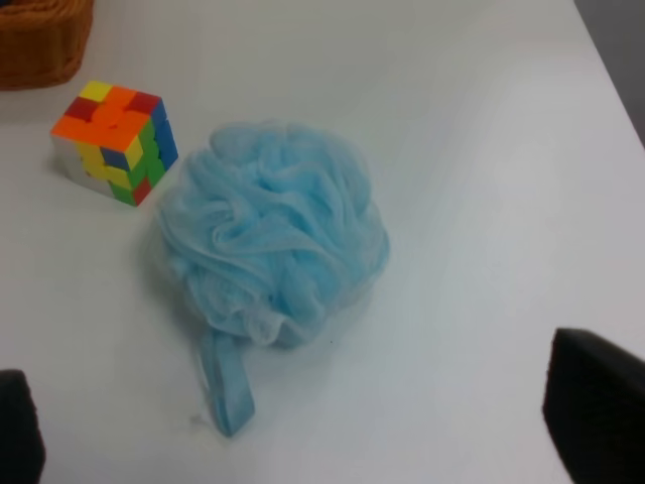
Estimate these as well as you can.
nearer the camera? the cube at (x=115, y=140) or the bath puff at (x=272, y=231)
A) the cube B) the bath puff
B) the bath puff
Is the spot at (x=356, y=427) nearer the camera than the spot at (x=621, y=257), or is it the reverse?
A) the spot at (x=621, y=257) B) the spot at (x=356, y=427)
B) the spot at (x=356, y=427)
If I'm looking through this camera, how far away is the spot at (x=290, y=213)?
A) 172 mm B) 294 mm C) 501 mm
B) 294 mm
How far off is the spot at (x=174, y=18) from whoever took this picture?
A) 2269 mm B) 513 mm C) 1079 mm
B) 513 mm
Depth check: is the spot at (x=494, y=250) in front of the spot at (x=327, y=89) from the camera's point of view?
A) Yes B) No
A) Yes
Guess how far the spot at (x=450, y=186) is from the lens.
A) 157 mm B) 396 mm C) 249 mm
B) 396 mm
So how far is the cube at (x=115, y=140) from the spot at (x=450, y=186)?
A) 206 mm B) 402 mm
A) 206 mm
